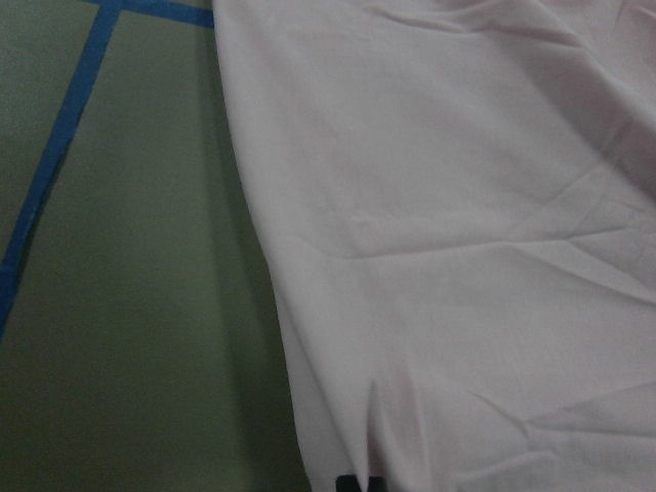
From the lens, point (340, 202) is about 21.5 cm away.
The real-world distance between point (213, 200) and point (483, 238) is approximately 12.2 cm.
From where the picture was taken, point (213, 200) is about 21.1 cm away.
The straight-line distance between point (86, 159) and point (345, 185) is 11.5 cm.
Point (86, 159) lies at roughly 21.0 cm from the camera.
